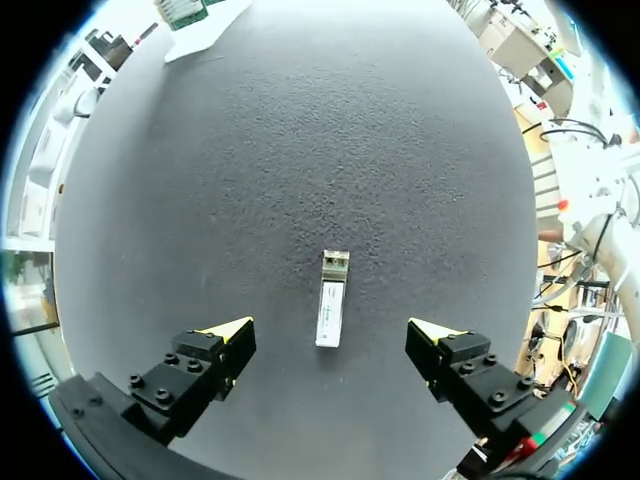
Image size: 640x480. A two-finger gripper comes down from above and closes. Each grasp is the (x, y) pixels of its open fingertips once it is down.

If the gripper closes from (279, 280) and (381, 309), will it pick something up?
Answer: Yes

